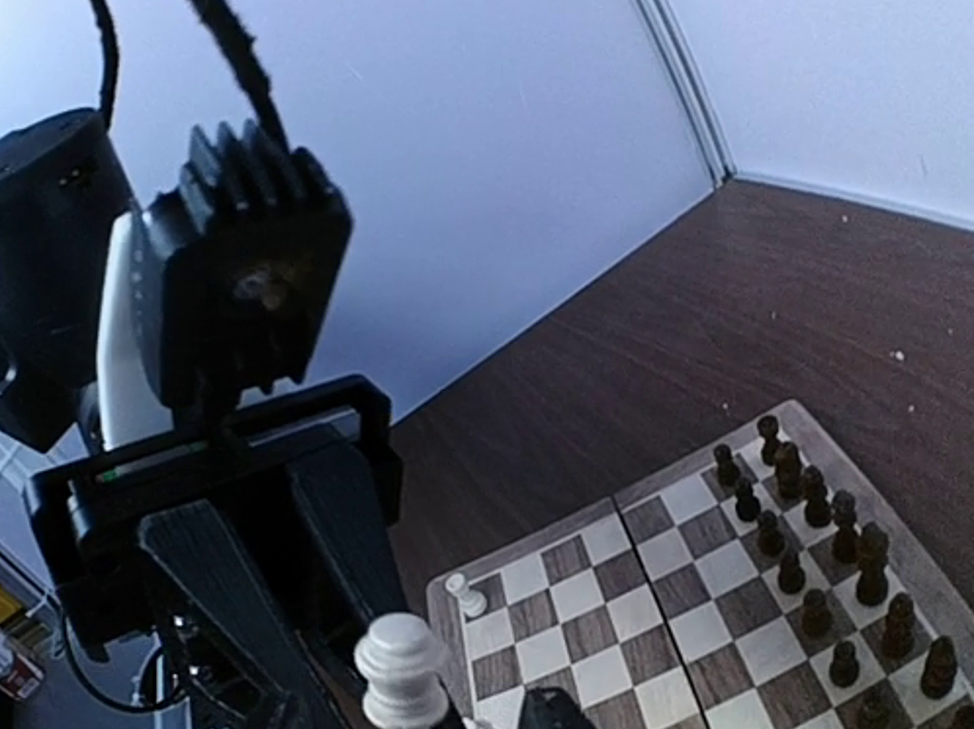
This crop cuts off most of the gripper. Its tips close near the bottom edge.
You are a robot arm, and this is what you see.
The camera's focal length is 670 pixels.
1. sideways and vertical correction to aim the gripper at the board at (x=716, y=704)? Give it in centimetres. Roughly is fine.
right: 15, down: 17
2. Along the approach vector, what's the offset from the TCP to the board at (x=716, y=704)? Give it in centimetres. Roughly is fine.
12
